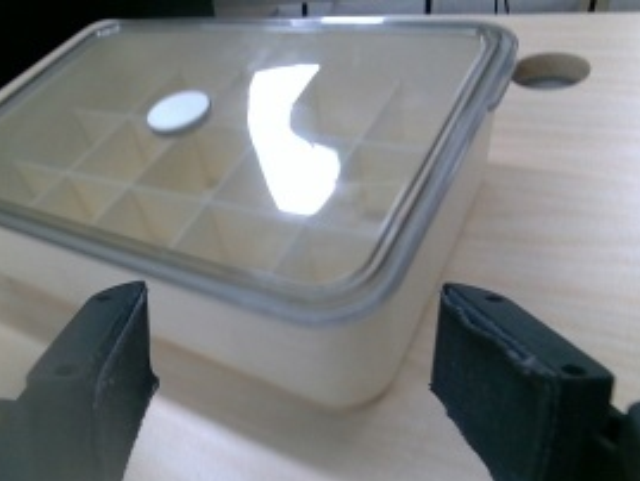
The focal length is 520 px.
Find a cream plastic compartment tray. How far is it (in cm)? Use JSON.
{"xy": [279, 208], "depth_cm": 25.6}
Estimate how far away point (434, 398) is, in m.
0.222
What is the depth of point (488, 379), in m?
0.082
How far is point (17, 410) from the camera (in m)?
0.069
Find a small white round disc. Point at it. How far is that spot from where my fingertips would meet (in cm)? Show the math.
Where the fingertips would meet: at (287, 315), depth ≈ 11.2 cm
Small white round disc: at (179, 110), depth ≈ 27.5 cm
Ahead = object depth - fingertip depth = 27.5 - 11.2 = 16.3 cm
Right of the fingertips ≈ -4.4 cm
Down from the fingertips ≈ -9.9 cm
Total distance = sqrt(ahead^2 + right^2 + down^2) = sqrt(16.3^2 + (-4.4)^2 + (-9.9)^2) = 19.6 cm
